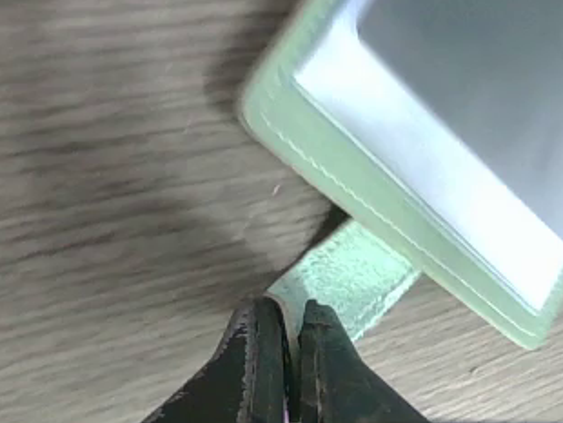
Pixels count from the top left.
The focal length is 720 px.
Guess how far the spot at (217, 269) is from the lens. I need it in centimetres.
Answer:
Depth: 14.9 cm.
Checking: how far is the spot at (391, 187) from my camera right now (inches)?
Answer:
Depth: 6.1 in.
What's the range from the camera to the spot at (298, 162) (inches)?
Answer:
Approximately 5.6 in.
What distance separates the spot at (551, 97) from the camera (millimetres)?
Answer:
I'd estimate 172 mm.
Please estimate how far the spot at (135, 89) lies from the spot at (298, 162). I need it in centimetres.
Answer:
Approximately 3.5 cm.
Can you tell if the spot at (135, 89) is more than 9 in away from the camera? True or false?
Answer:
false
